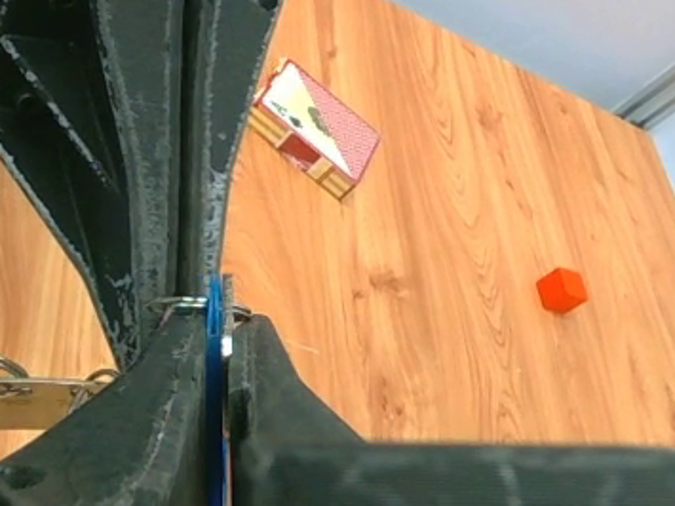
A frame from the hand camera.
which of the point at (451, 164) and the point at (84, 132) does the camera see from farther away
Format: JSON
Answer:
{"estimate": "point at (451, 164)"}
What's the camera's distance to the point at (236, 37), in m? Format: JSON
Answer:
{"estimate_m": 0.153}
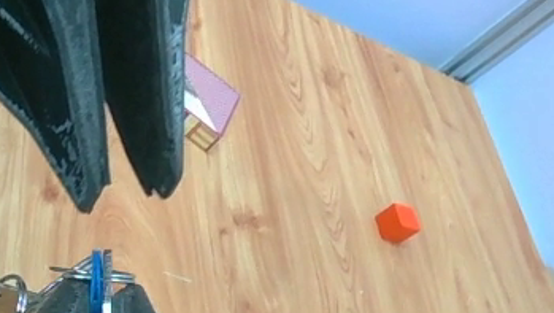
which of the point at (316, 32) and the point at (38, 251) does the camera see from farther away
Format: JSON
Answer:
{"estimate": "point at (316, 32)"}
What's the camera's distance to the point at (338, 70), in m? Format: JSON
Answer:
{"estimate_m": 0.768}
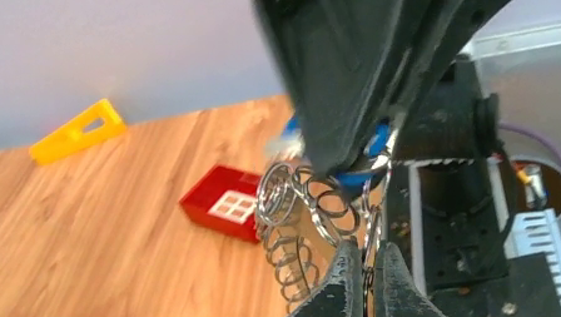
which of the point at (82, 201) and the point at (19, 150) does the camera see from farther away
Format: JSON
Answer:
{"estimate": "point at (19, 150)"}
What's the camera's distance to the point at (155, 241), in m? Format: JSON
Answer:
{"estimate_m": 0.603}
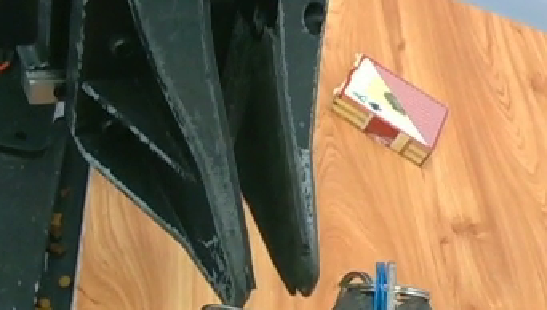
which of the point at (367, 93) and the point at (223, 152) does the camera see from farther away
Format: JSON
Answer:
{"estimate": "point at (367, 93)"}
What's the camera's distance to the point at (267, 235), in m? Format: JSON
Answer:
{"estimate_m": 0.216}
